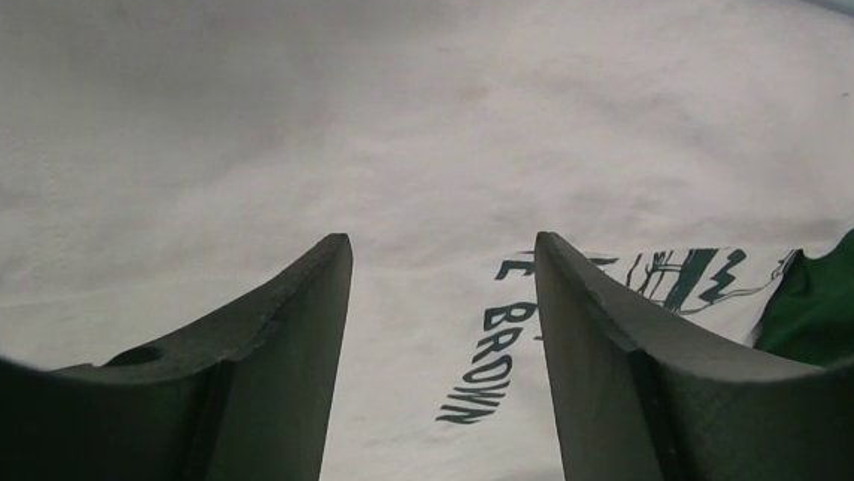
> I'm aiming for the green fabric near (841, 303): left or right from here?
right
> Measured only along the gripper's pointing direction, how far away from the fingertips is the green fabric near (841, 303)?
approx. 101 millimetres
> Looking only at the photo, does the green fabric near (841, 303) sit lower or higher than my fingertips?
lower
